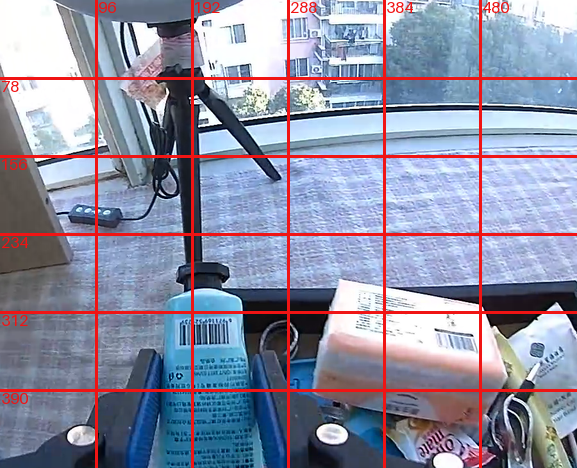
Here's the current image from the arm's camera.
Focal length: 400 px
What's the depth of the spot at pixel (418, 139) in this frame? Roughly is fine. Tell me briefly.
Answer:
The depth is 51 cm.
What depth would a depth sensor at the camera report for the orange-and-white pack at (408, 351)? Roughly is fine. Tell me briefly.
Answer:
It's about 20 cm away.
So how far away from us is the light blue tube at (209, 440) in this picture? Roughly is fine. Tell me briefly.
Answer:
Maybe 10 cm.
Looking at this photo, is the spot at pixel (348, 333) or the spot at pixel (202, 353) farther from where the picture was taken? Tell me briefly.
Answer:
The spot at pixel (348, 333), I'd say.
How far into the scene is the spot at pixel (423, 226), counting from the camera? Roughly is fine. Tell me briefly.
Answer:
Maybe 41 cm.
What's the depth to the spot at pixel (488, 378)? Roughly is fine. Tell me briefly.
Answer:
Roughly 19 cm.
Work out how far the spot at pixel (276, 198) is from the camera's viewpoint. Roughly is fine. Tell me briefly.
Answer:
Close to 43 cm.
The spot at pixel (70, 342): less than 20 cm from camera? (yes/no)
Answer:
No.
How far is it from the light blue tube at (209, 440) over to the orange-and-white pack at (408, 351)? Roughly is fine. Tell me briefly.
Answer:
They're about 14 cm apart.
